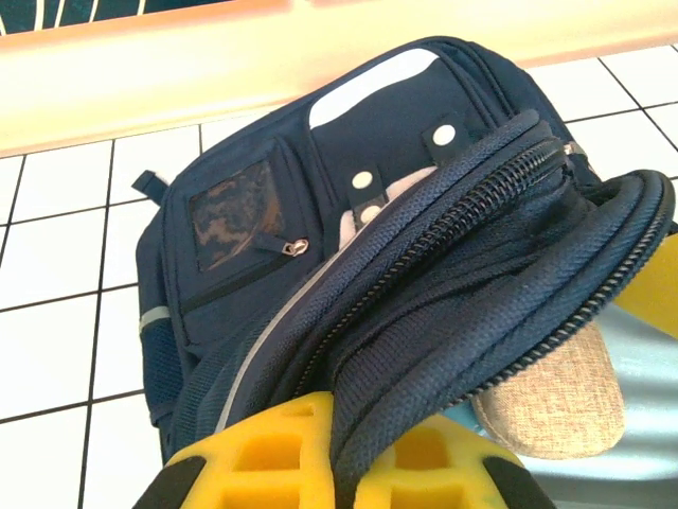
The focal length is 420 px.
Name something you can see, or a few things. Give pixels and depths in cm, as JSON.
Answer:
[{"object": "tan fabric case", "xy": [556, 398], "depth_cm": 18.6}]

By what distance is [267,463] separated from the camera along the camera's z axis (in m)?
0.071

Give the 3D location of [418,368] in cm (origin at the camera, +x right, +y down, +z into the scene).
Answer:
(1.3, 1.7, 6.4)

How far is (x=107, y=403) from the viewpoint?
1.083ft

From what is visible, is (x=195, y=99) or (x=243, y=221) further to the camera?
(x=195, y=99)

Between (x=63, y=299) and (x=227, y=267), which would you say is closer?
(x=227, y=267)

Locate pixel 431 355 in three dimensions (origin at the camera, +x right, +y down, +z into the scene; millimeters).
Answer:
(15, 15, 64)

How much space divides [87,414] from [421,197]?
0.351m

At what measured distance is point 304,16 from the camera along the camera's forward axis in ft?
1.440

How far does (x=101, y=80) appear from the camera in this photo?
17.67 inches

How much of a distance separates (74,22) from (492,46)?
456 mm

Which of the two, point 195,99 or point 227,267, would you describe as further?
point 195,99

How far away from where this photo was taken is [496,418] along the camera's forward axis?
0.190m

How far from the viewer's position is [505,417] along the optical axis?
0.188 meters

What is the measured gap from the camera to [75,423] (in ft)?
1.061

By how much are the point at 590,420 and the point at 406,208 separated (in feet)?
0.532

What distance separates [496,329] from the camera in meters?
0.063

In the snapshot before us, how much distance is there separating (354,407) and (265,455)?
0.018 meters
